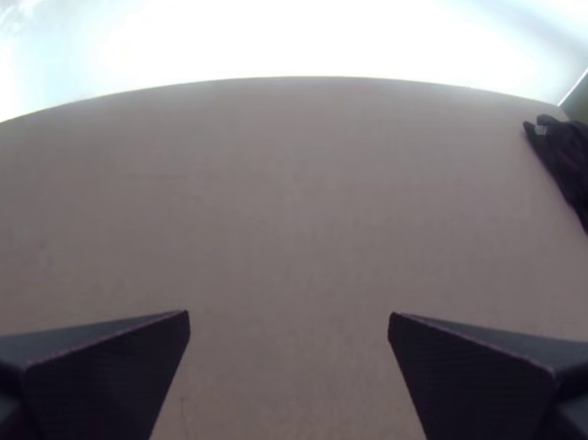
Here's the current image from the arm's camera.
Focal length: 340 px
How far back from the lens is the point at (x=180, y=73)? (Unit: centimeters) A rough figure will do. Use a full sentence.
The estimated depth of the point at (x=180, y=73) from the camera is 51 cm.
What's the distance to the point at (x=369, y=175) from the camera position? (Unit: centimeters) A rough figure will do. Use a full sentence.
Along the camera's viewing axis, the point at (x=369, y=175) is 36 cm out.
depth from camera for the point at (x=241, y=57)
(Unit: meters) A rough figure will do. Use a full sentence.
Seen from the camera, the point at (x=241, y=57) lies at a depth of 0.52 m.
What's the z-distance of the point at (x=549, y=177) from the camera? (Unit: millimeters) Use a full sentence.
In camera coordinates, the point at (x=549, y=177) has a depth of 466 mm.
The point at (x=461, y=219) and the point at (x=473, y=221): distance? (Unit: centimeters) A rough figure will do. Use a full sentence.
A straight line from the point at (x=461, y=219) to the point at (x=473, y=221) would be 2 cm long.
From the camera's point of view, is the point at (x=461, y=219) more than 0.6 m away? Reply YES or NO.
NO
